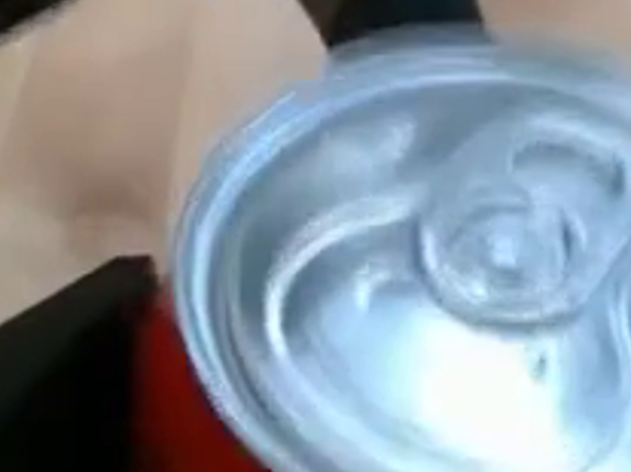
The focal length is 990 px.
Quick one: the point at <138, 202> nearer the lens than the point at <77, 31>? yes
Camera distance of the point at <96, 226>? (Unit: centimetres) 25cm
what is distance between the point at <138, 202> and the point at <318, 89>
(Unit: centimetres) 17cm
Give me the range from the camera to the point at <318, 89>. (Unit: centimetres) 9cm
